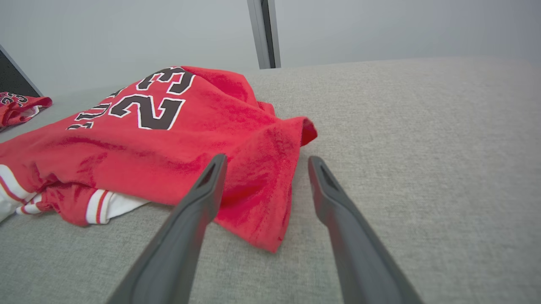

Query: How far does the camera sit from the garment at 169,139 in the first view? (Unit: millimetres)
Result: 175 millimetres
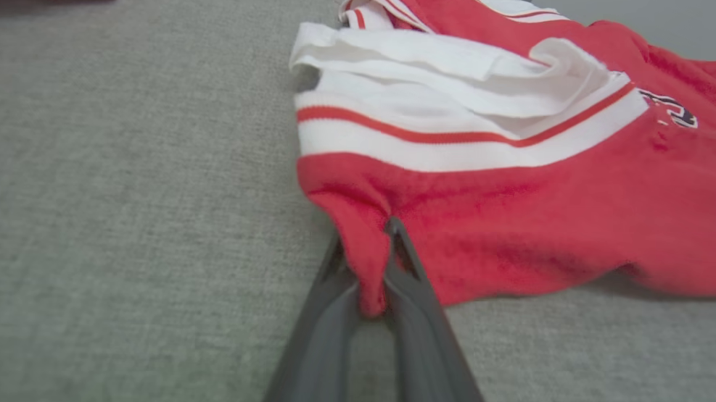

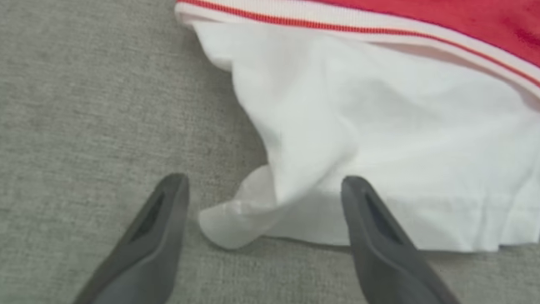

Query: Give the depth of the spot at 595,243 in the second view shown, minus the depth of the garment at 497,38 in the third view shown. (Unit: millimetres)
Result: -51 millimetres
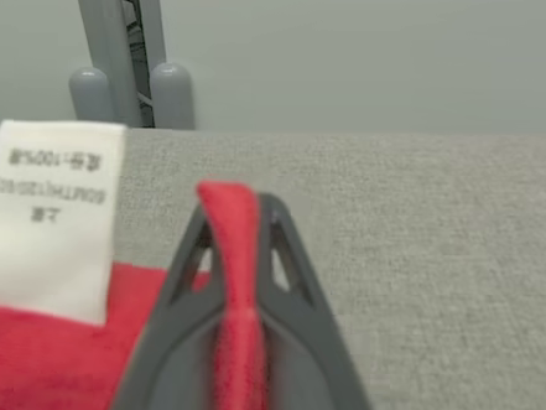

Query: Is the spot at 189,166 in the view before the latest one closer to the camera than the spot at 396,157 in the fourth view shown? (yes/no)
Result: yes
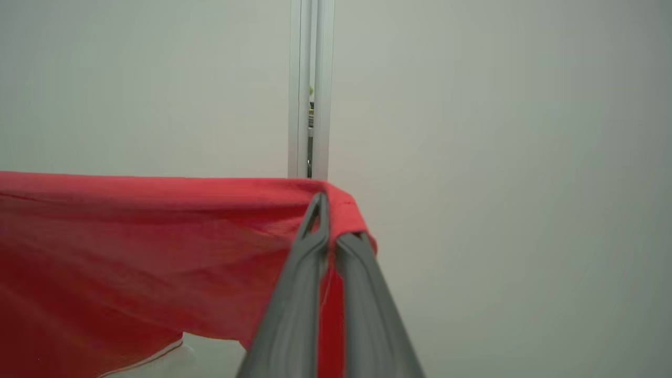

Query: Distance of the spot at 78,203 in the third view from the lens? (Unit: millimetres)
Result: 113 millimetres
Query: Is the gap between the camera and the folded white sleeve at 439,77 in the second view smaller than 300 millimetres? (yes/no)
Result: yes
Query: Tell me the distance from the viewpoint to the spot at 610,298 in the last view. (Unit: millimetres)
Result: 449 millimetres
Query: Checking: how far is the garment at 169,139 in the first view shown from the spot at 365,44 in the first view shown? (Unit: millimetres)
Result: 612 millimetres
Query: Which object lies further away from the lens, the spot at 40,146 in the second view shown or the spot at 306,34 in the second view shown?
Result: the spot at 306,34 in the second view shown
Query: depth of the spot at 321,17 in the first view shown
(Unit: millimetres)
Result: 557 millimetres
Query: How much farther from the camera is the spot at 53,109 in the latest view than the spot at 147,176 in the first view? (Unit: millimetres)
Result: 400 millimetres
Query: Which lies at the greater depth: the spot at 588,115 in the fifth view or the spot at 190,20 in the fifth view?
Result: the spot at 190,20 in the fifth view
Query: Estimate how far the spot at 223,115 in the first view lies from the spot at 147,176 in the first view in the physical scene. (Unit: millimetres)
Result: 82 millimetres
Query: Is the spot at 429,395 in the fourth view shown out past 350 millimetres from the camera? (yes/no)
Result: no
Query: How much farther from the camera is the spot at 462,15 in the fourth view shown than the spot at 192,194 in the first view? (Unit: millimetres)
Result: 442 millimetres
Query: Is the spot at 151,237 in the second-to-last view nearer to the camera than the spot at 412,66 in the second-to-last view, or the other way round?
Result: the spot at 151,237 in the second-to-last view
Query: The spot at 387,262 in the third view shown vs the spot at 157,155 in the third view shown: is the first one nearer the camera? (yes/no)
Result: yes
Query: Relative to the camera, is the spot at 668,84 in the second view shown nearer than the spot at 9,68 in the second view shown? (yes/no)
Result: no
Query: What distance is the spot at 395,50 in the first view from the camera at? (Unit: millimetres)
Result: 575 millimetres
